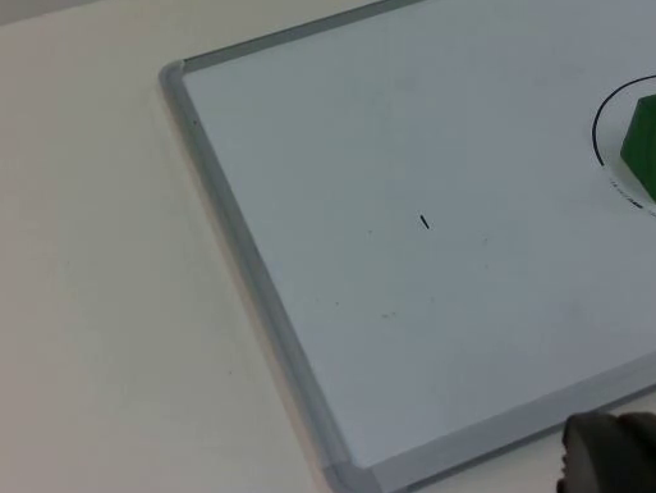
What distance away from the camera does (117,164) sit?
1.836 ft

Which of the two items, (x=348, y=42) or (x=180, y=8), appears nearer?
(x=348, y=42)

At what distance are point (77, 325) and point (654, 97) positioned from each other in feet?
1.236

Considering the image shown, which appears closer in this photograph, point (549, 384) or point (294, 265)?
point (549, 384)

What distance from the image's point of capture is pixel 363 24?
64.7 centimetres

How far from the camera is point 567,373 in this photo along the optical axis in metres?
0.427

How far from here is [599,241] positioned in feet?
1.587

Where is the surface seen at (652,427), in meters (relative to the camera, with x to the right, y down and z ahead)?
(0.046, 0.026, 0.113)

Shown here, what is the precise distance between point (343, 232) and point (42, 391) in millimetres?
203

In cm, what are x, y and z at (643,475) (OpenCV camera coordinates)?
(3.8, 2.8, 9.7)

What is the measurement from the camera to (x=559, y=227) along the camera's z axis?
49.3 cm

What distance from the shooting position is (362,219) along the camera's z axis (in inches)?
19.95

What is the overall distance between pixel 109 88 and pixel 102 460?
0.318 metres

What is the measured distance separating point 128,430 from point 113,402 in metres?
0.021

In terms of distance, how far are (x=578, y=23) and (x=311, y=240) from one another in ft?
0.978

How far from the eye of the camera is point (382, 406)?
42.0cm

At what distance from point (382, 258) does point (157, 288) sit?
14.1 centimetres

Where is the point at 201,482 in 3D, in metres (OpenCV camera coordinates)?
(-0.065, 0.120, 0.400)

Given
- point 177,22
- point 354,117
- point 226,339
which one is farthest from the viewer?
point 177,22

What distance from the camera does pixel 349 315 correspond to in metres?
0.459

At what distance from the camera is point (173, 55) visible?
642 mm

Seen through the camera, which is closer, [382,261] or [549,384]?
[549,384]

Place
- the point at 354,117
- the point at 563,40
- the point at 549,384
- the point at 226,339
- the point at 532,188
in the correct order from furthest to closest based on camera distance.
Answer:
the point at 563,40
the point at 354,117
the point at 532,188
the point at 226,339
the point at 549,384
